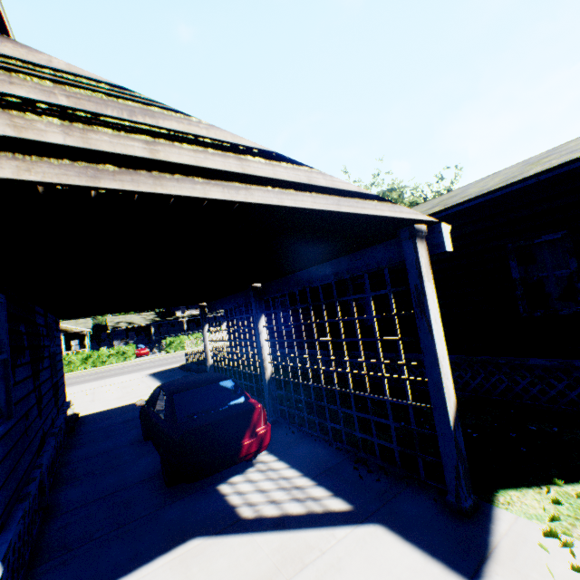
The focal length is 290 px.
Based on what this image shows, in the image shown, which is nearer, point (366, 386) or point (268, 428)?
point (366, 386)

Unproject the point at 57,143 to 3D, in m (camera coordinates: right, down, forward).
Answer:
(-1.34, -0.84, 1.67)

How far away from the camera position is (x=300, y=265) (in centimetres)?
587

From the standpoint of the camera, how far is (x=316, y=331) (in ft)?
39.6

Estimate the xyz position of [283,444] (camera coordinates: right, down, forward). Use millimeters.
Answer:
(-147, 3353, 6293)

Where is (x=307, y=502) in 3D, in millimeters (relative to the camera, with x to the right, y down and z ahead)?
(261, 3137, 4281)

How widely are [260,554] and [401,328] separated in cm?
673

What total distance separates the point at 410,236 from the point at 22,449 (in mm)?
5891

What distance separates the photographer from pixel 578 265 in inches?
215

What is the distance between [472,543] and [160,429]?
4997 mm

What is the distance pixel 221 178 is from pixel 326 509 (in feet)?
14.7

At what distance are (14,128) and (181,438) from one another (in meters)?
4.65

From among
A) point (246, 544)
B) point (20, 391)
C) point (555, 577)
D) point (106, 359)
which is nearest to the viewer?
point (555, 577)

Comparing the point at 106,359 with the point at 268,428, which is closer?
the point at 268,428

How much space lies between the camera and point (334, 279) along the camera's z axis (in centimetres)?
534

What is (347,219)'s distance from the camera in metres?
3.13

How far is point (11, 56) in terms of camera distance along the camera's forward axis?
5.29 feet

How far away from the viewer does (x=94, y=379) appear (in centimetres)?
2205

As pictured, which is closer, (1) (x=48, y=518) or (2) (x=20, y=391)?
(2) (x=20, y=391)

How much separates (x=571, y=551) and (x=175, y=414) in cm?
551

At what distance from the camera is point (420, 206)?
12031 mm

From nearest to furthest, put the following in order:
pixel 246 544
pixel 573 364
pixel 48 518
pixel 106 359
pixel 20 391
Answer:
pixel 246 544, pixel 20 391, pixel 48 518, pixel 573 364, pixel 106 359

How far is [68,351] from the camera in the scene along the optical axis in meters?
41.6
